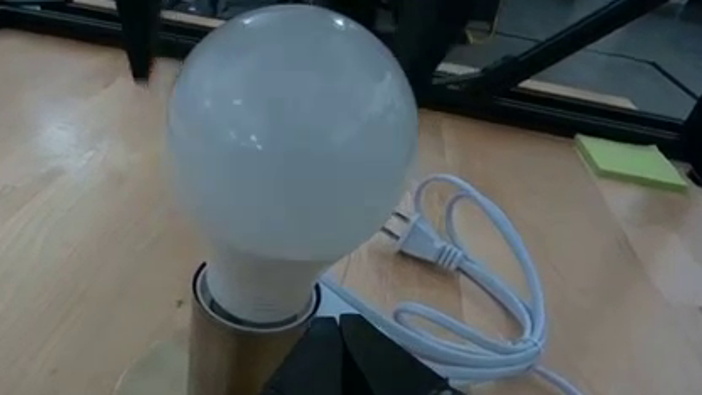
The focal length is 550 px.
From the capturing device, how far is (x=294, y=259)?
122mm

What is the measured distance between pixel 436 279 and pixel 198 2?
333.7 centimetres

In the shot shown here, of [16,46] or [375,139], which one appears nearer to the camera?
[375,139]

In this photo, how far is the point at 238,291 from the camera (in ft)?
0.460

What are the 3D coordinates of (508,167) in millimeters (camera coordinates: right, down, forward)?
(131, -24, 481)

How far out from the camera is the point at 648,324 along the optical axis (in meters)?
0.329

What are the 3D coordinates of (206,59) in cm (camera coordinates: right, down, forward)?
(-3.2, -3.0, 11.9)

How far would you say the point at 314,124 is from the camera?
0.369ft

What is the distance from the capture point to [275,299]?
0.467ft

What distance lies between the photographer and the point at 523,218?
0.409m

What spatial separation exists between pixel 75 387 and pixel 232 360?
9.9 cm

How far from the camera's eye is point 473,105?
56.4cm

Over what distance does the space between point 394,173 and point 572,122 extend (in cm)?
48.9

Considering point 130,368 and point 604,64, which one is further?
point 604,64

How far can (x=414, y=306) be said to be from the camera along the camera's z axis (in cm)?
27.1

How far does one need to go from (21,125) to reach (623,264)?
0.436 m

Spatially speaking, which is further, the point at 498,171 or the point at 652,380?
the point at 498,171
